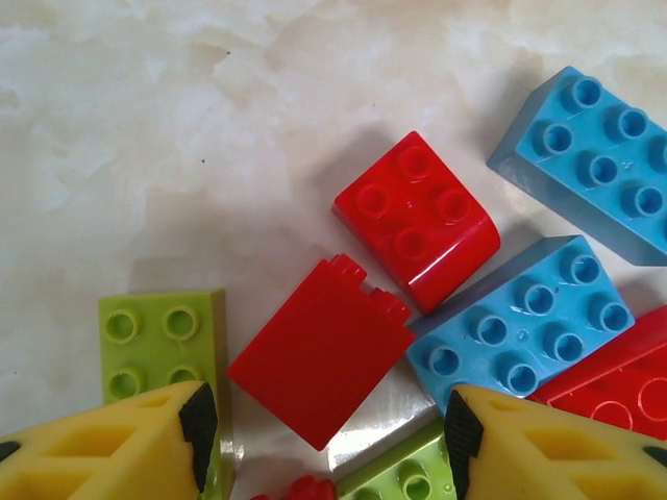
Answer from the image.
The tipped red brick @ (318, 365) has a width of 4.2 cm.
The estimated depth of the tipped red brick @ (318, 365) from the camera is 10.3 cm.
